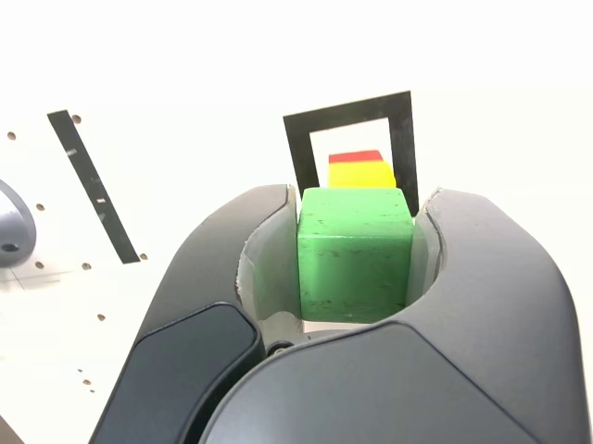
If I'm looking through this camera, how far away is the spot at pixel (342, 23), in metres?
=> ~0.249 m.
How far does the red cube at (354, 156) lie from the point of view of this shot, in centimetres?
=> ~27.9 cm.
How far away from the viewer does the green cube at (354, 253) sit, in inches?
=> ~4.3 in.
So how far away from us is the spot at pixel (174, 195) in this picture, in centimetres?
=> ~31.8 cm.
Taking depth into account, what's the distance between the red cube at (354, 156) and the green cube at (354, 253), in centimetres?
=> ~18.2 cm.
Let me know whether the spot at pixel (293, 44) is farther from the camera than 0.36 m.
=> No.
